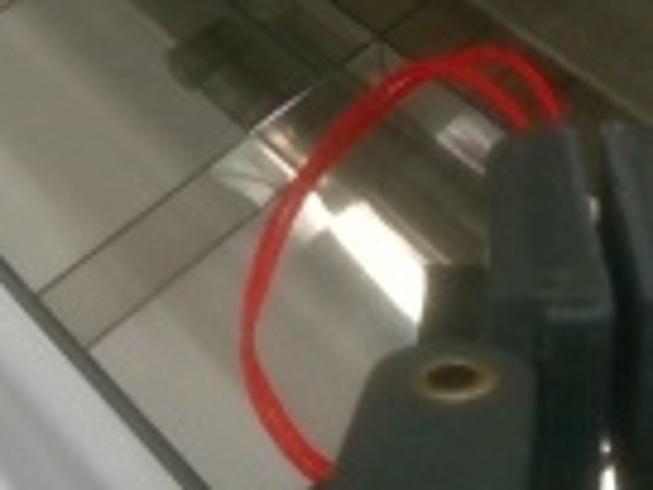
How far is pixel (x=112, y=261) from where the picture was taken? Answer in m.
0.216
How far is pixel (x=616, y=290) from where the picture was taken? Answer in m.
0.082
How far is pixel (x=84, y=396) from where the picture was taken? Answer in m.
0.201
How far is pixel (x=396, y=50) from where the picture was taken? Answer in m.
0.170
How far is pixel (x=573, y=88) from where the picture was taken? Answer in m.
0.138
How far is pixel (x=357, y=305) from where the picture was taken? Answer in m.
0.204
